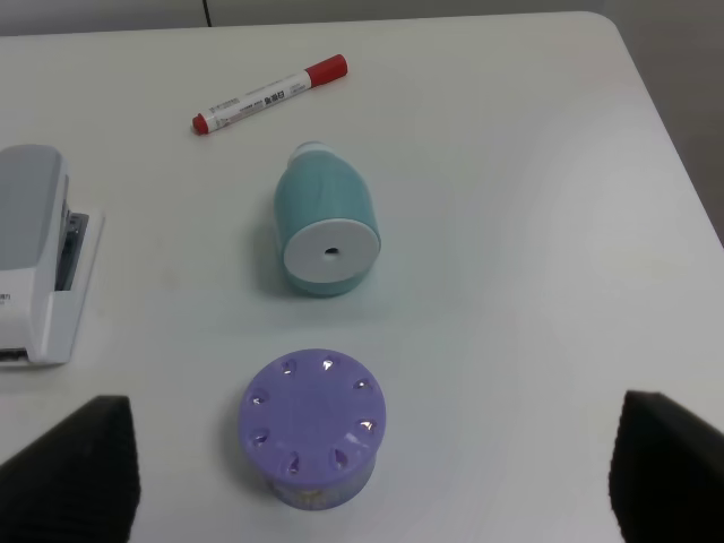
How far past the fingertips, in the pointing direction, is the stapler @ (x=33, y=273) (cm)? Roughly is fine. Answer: 27 centimetres.
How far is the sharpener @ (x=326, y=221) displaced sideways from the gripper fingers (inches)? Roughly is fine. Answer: 1 inch left.
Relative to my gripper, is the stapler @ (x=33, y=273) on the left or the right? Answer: Left.
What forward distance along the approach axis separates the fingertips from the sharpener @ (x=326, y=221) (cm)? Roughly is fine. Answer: 27 centimetres.
